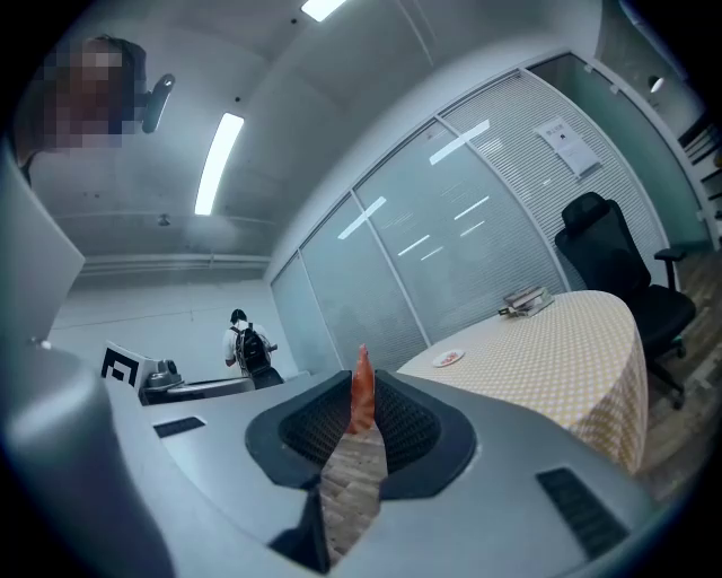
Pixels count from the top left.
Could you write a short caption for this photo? A gripper holds a reddish-orange object near a table with a checked cloth in an office.
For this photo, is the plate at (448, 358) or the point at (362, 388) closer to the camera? the point at (362, 388)
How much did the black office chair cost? I can't tell the chair's price from a photo.
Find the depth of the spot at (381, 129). ~4.5 ft
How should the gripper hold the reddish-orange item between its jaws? Gently, without squeezing hard
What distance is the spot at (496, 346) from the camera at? ~1.8 ft
